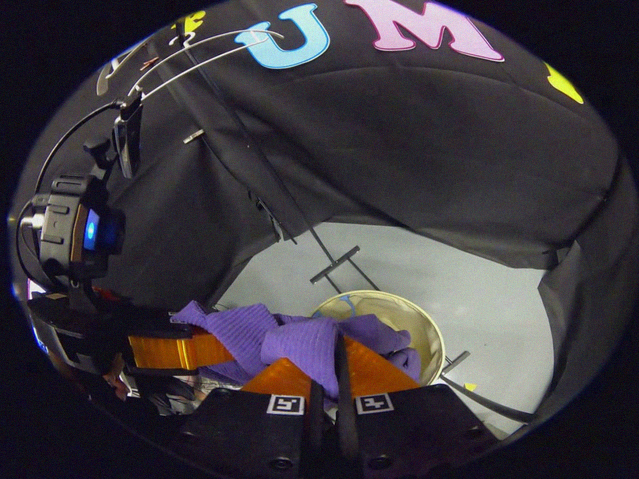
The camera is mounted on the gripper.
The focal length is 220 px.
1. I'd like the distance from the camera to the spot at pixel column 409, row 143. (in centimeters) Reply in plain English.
Depth: 55.0 centimetres.
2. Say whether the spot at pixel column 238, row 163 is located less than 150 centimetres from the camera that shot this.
yes
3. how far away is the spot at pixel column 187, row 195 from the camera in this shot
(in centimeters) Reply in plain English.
Estimated at 91.7 centimetres.
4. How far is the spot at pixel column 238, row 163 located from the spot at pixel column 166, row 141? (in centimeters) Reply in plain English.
About 40.8 centimetres apart.
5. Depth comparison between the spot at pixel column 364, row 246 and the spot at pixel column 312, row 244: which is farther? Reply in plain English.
The farther one is the spot at pixel column 312, row 244.
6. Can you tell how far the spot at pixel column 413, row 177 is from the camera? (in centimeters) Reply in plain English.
Depth: 65.4 centimetres.
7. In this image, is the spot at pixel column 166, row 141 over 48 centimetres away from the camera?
yes
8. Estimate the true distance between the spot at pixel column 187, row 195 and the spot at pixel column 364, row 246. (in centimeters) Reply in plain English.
Close to 94.7 centimetres.
